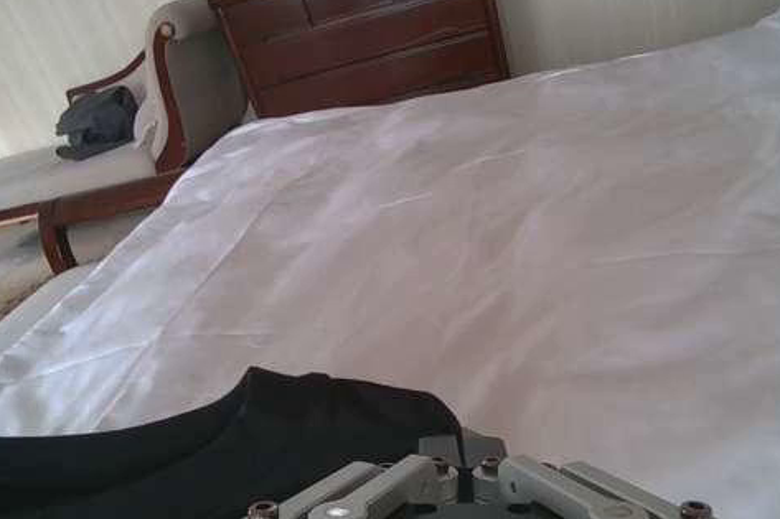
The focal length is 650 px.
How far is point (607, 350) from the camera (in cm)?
49.1
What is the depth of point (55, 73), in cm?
347.6
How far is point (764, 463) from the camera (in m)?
0.38
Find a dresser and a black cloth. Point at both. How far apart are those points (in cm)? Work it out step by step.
Dresser: at (390, 22), depth: about 264.9 cm
Black cloth: at (96, 122), depth: about 300.2 cm
Offset across the image: about 142.7 cm
Depth offset = 300.2 - 264.9 = 35.3 cm
Distance = sqrt(offset across the image^2 + depth offset^2) = sqrt(142.7^2 + 35.3^2) = 147.0 cm
